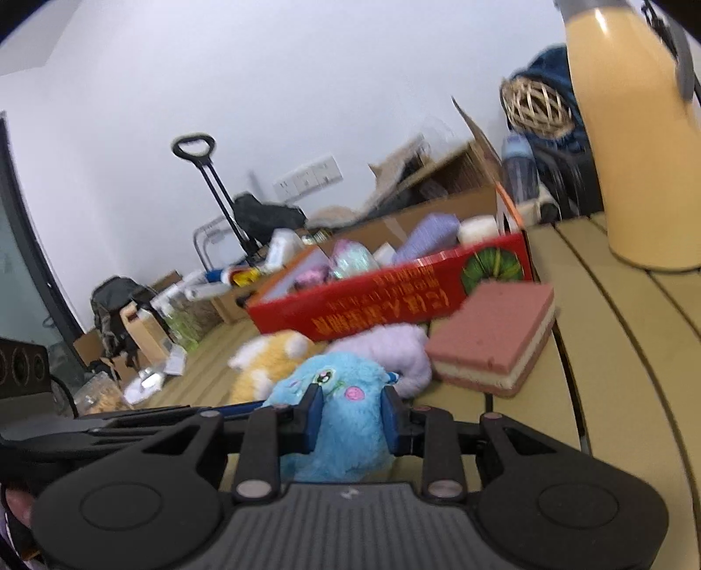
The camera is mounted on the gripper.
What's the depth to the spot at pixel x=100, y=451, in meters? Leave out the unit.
0.086
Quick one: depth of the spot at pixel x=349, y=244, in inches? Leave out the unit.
20.1
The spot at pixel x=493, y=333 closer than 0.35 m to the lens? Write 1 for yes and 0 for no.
1
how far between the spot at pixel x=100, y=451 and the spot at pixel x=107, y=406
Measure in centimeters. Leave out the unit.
41.8
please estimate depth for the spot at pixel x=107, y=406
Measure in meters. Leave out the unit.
0.383
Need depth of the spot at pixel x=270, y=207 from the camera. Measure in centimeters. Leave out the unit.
94.8
